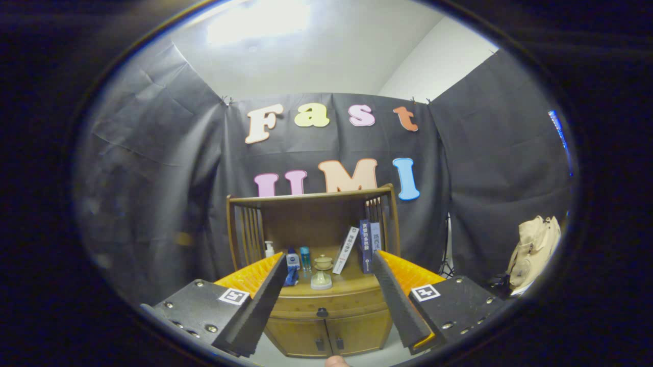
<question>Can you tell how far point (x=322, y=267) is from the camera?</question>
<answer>68.0 cm</answer>
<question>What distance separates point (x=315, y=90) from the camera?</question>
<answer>222.6 cm</answer>
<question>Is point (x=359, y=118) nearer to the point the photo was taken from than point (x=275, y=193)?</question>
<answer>no</answer>
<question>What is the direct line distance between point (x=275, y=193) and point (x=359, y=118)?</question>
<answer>84.0 cm</answer>
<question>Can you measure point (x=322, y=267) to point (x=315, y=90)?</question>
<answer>273.0 cm</answer>
